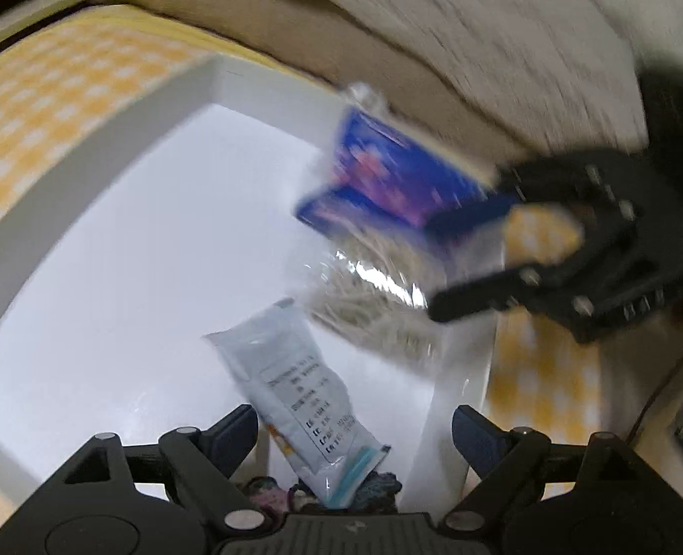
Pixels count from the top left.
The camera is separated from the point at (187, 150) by 10.0 inches.
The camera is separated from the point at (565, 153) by 7.2 inches.
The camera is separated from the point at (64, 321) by 6.4 inches.
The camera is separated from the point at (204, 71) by 10.4 inches.
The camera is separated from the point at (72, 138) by 8.7 inches.
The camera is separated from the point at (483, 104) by 14.1 inches.
